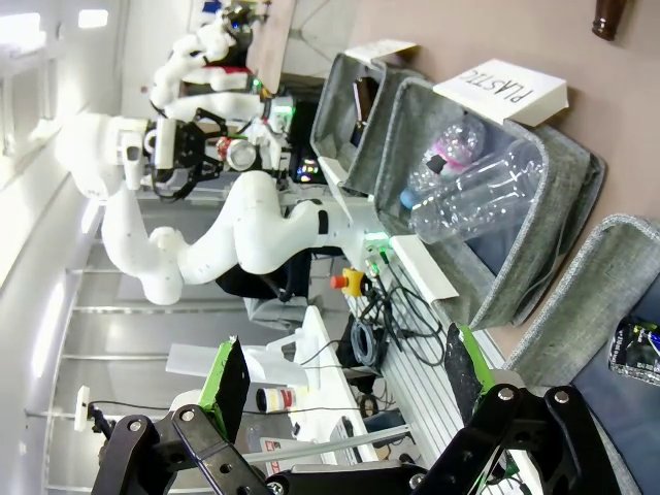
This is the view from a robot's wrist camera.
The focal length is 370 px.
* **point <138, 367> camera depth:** 281 centimeters
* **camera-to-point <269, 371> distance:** 97 centimeters
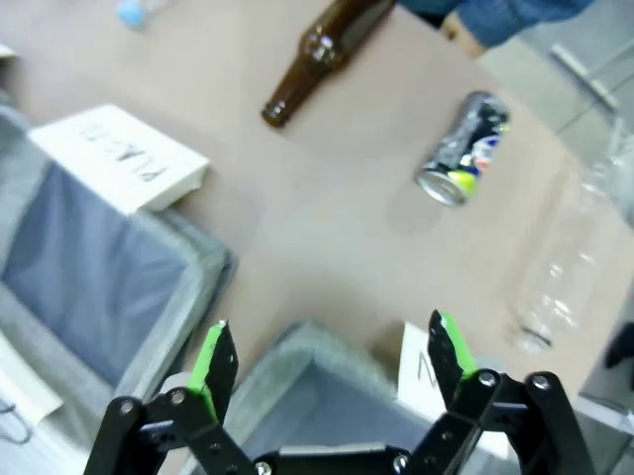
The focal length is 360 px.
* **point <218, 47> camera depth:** 33 centimeters
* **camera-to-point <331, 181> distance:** 34 centimeters
